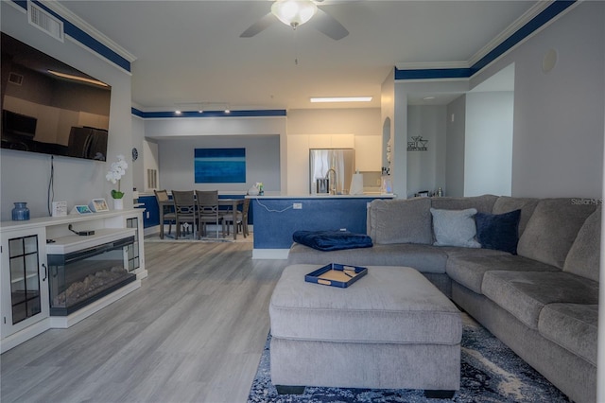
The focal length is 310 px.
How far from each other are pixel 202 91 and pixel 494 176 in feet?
16.6

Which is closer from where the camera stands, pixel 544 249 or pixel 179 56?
pixel 544 249

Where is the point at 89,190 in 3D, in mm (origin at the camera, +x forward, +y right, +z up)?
(3303, -2259, 115)

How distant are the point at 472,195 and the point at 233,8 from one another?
3.95 m

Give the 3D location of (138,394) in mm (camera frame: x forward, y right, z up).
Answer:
(1611, -848, -995)

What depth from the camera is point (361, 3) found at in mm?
2863

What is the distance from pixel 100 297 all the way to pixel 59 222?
764 millimetres

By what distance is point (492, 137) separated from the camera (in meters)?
4.54

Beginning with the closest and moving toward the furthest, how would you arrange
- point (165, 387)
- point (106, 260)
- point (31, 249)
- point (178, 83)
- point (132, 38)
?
1. point (165, 387)
2. point (31, 249)
3. point (106, 260)
4. point (132, 38)
5. point (178, 83)

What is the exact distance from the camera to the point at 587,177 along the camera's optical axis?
2.47 m

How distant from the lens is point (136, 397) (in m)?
1.58

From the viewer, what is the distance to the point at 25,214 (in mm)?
2391

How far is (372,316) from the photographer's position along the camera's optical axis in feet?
5.06

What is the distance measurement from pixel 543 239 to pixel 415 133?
3.50 metres

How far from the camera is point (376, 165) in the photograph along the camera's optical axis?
278 inches

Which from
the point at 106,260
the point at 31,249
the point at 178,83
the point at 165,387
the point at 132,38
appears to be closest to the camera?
the point at 165,387

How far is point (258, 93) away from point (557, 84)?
14.7 feet

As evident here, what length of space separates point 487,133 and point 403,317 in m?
4.05

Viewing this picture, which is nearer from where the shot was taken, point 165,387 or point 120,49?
point 165,387

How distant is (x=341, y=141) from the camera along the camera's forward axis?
694 centimetres

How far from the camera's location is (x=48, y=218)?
8.59 ft

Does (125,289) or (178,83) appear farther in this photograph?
(178,83)

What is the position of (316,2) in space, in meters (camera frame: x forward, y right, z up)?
(2.53, 0.11, 1.62)
